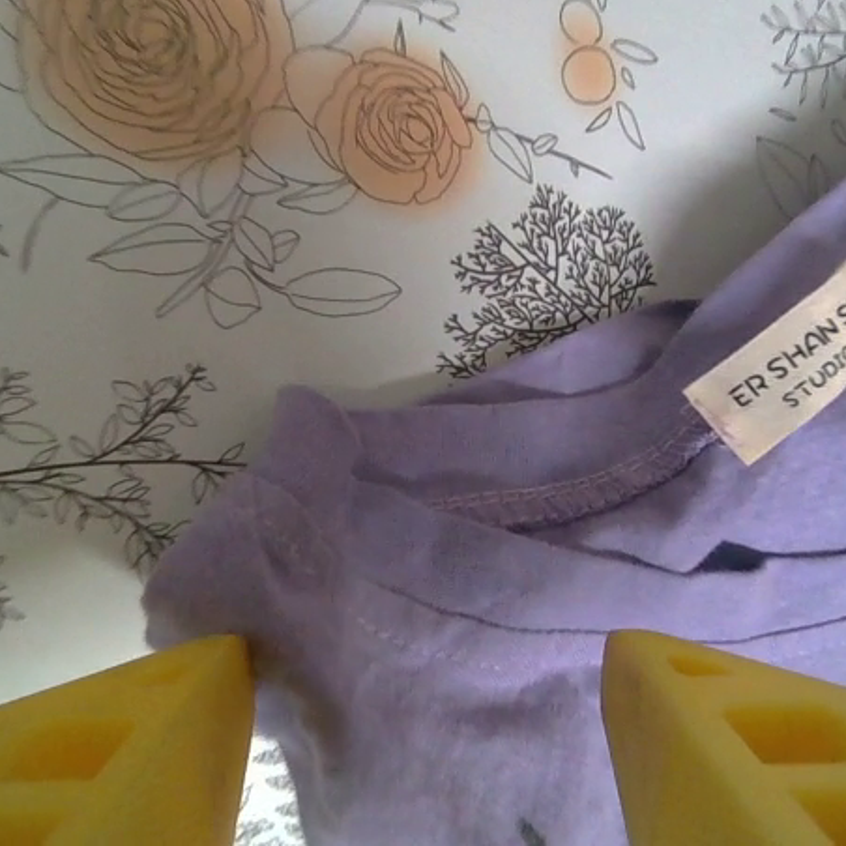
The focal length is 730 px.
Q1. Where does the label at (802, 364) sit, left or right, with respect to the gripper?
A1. right

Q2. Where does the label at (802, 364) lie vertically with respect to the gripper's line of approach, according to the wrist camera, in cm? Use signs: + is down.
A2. -2.3

